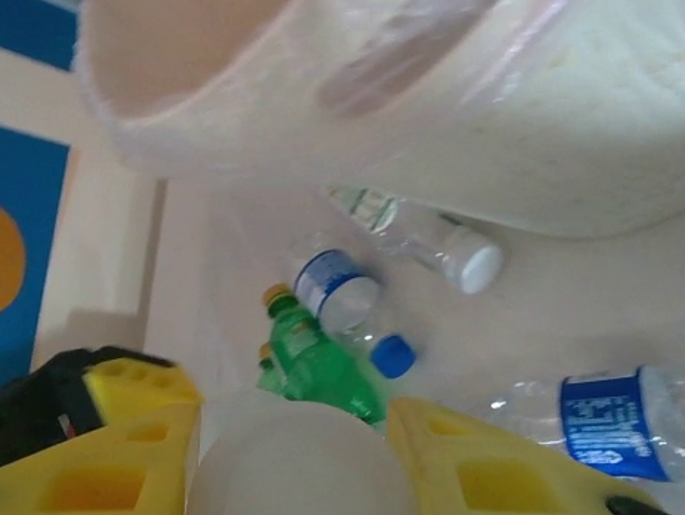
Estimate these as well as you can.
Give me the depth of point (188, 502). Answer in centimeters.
It's about 6.6 centimeters away.
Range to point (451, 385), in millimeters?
Looks like 439 millimeters.
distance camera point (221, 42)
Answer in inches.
I'd say 13.1 inches.
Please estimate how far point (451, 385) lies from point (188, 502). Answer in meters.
Best guess: 0.391 meters.
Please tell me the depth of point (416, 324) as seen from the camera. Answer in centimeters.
It's roughly 47.1 centimeters from the lens.
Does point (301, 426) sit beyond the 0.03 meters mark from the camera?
yep
